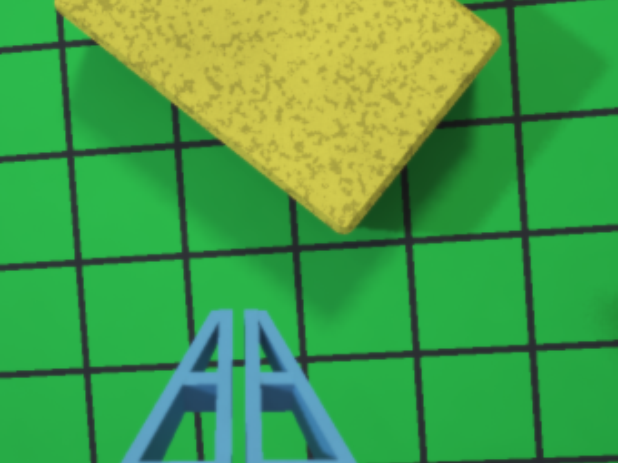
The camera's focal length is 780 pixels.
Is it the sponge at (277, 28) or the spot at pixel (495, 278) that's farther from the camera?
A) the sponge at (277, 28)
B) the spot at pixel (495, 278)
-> B
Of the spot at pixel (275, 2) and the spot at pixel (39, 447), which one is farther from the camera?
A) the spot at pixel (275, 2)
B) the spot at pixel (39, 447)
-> B
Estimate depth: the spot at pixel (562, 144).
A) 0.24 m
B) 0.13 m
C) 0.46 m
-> A
